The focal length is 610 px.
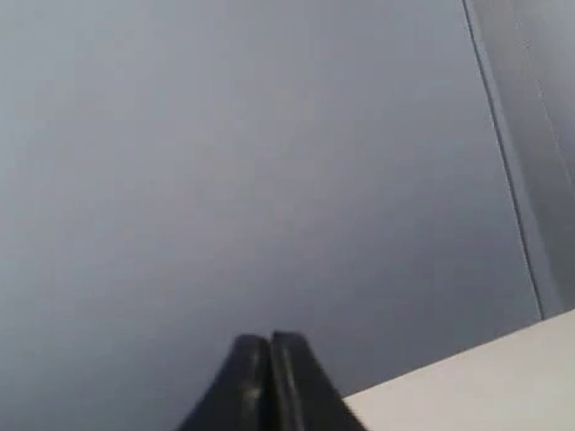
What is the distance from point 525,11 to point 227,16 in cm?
38.5

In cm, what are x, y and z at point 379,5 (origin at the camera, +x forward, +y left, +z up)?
(77.8, -11.6, 26.5)

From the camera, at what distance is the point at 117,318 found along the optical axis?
786 millimetres

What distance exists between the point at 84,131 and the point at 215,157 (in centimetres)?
16.2

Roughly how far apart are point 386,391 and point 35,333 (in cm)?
43.9

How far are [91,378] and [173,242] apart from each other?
0.677ft

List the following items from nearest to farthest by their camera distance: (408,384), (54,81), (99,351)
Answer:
(408,384)
(54,81)
(99,351)

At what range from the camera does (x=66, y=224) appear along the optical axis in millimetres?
760

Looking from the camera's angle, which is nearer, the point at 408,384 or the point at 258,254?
the point at 408,384

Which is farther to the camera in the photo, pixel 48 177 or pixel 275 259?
pixel 275 259

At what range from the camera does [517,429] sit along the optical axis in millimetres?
532

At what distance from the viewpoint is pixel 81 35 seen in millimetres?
729

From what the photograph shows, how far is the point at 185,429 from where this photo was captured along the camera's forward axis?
0.081 m

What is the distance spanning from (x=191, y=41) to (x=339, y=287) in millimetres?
370

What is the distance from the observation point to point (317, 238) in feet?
2.666

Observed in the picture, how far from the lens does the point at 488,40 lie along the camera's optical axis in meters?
0.815

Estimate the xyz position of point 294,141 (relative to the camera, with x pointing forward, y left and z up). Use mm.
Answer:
(789, -10, 96)

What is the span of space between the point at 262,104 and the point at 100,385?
0.419 m

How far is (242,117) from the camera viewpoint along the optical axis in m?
0.774

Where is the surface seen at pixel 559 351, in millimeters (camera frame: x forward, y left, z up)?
(628, -272, -137)

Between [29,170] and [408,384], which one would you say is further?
[29,170]

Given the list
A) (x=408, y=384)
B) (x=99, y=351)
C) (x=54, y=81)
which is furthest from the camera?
(x=99, y=351)

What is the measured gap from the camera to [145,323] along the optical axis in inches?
31.22
